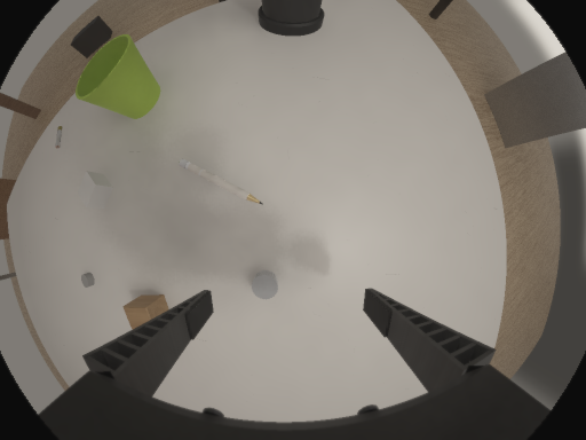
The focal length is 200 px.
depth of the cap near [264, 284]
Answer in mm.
Looks like 172 millimeters.
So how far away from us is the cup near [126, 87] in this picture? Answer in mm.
About 114 millimeters.
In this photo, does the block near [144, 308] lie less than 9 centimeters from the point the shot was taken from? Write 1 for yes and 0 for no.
0
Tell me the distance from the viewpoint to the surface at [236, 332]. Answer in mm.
Maybe 188 millimeters.
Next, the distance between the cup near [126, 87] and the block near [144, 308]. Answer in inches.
My estimate is 8.6 inches.
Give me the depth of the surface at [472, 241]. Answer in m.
Looks like 0.203 meters.
